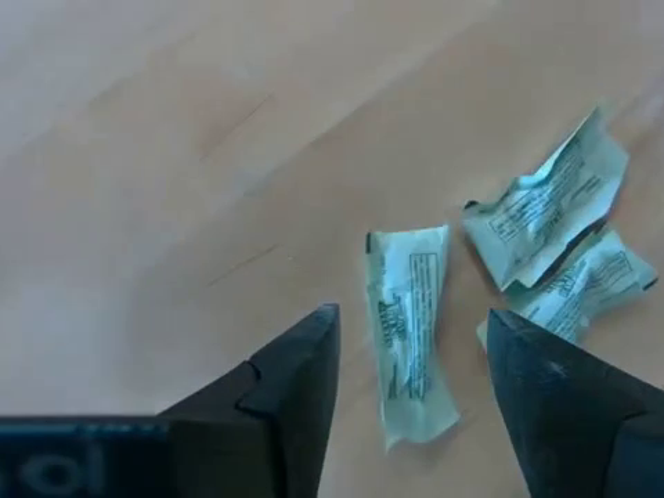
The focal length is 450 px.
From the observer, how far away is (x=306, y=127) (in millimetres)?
132

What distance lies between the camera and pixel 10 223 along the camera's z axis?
127 mm

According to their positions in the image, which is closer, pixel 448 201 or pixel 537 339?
pixel 537 339

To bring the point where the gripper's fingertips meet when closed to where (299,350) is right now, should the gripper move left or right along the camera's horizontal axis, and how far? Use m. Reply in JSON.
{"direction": "left", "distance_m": 0.027}

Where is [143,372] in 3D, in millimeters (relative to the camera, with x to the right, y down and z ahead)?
(-52, 34, 129)

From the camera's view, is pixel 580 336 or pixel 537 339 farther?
pixel 580 336

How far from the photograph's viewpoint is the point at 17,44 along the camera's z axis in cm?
12.8

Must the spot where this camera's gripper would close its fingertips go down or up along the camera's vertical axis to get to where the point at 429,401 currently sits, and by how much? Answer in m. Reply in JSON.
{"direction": "down", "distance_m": 0.025}

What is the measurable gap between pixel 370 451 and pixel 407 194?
0.254ft

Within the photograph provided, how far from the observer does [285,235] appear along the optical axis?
132mm

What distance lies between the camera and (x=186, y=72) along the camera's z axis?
131 millimetres

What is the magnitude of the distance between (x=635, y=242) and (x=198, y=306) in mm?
139

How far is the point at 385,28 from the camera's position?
0.134 meters

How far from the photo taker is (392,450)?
13.2 centimetres

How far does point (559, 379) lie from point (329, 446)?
0.080 metres

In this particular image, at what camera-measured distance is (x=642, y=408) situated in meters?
0.056

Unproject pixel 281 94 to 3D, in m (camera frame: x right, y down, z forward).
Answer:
(-0.014, -0.045, 0.132)

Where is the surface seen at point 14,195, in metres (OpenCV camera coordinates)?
(-0.084, -0.014, 0.128)

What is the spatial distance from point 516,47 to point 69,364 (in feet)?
0.527

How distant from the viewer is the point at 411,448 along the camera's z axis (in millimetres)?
132

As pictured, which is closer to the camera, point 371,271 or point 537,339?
point 537,339

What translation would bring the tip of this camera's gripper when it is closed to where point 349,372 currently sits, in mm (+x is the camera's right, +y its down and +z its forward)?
(-16, 16, 24)

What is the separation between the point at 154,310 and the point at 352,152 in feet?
0.234

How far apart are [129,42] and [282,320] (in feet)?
0.289

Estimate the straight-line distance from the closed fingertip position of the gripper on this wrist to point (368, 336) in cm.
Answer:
2.7
